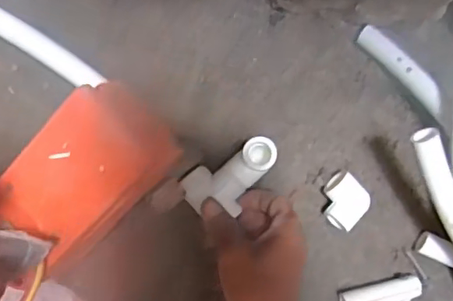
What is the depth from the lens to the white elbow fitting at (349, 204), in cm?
49.2
